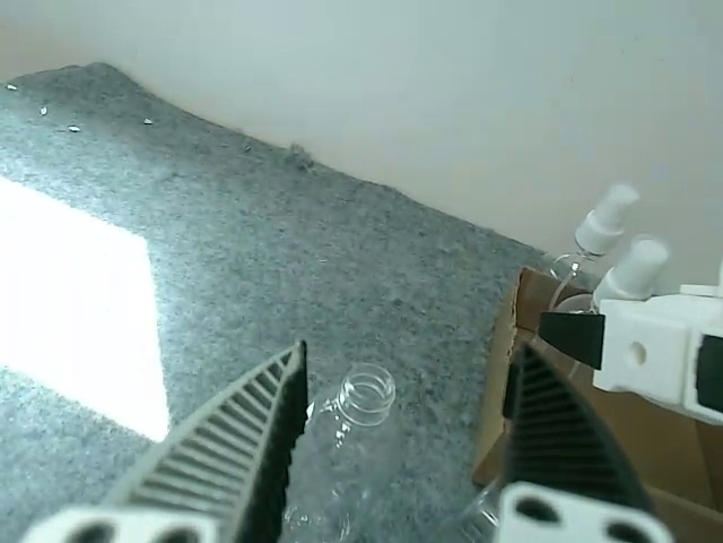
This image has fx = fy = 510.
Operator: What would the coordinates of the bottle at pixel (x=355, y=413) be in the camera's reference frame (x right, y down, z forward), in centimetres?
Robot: (-0.2, 5.4, 19.6)
